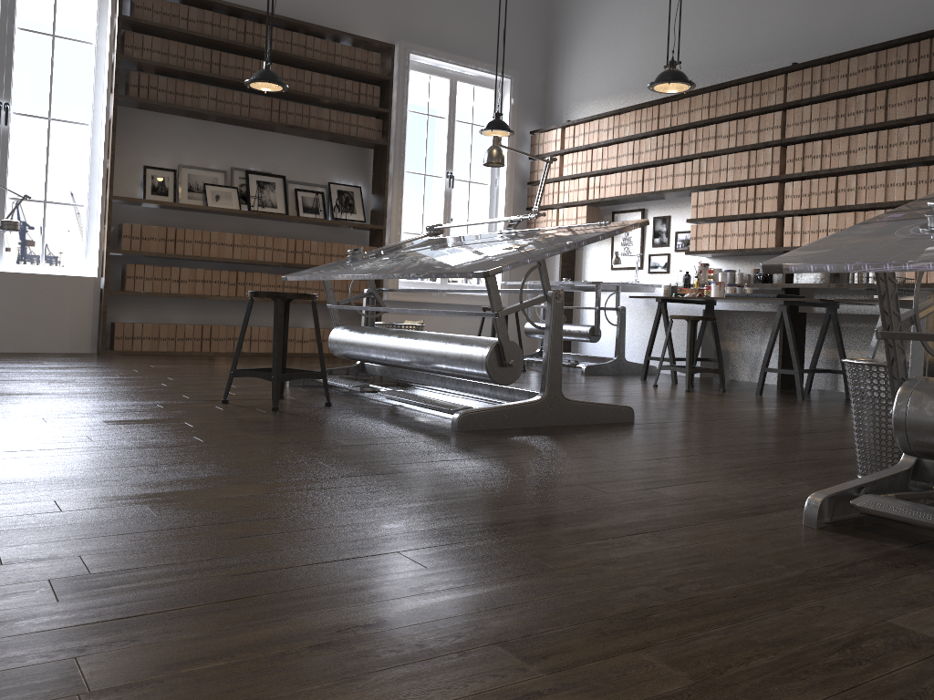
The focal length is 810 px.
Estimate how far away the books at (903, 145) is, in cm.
540.6
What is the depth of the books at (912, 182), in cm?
535.0
